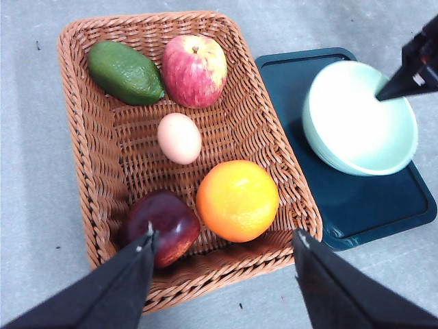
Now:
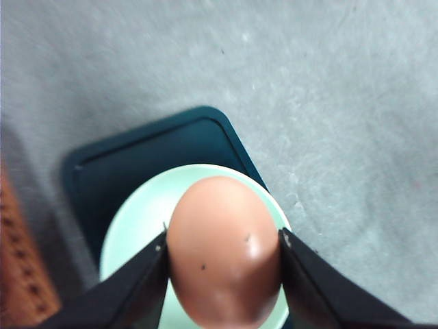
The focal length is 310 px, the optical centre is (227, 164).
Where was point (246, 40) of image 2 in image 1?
[369, 16]
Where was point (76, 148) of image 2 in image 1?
[259, 56]
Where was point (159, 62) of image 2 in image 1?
[309, 19]
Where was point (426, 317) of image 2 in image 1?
out of view
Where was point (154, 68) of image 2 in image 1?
[306, 22]
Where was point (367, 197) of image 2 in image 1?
out of view
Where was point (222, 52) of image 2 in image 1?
[352, 20]
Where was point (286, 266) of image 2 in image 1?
on the gripper
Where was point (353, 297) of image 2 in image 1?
on the gripper
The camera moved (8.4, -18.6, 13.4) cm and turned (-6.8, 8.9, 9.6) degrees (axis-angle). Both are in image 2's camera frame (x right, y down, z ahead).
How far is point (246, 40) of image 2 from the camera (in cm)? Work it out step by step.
In image 1: (369, 16)
Lens distortion: small
With the camera's turn undone = (369, 16) rotated by (6.8, -8.9, -9.6) degrees = (292, -41)
Shift in y = -41 − 40 = -81 px
Pixels from centre = -41 − 164 = -205 px
Depth = (focal length × move down − pixels from centre × move ahead) ÷ shift = (310 × (-18.6) − (-205) × 13.4) ÷ (-81) = (-5766 − (-2747)) ÷ (-81) = -3019 ÷ (-81) = 37.3 cm
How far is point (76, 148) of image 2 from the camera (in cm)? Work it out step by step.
In image 1: (259, 56)
Lens distortion: small
With the camera's turn undone = (259, 56) rotated by (6.8, -8.9, -9.6) degrees = (189, 13)
Shift in y = 13 − 148 = -135 px
Pixels from centre = 13 − 164 = -151 px
Depth = (focal length × move down − pixels from centre × move ahead) ÷ shift = (310 × (-18.6) − (-151) × 13.4) ÷ (-135) = (-5766 − (-2023.4)) ÷ (-135) = -3742.6 ÷ (-135) = 27.7 cm
